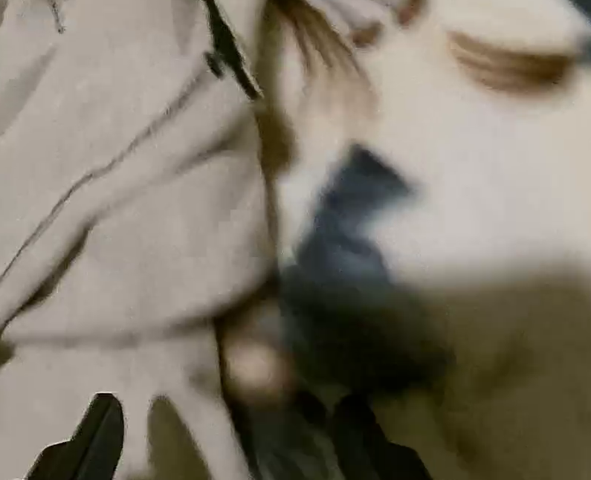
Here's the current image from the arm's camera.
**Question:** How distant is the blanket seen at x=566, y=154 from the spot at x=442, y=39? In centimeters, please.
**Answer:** Around 4.5 cm

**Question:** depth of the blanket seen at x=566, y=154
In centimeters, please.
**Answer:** Around 9.9 cm

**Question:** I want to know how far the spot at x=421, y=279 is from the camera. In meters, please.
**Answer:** Around 0.114 m

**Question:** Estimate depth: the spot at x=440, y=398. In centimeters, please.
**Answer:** Around 10.9 cm

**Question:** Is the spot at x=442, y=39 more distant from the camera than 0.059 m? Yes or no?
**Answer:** Yes

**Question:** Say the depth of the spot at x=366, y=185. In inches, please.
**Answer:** Around 4.8 in

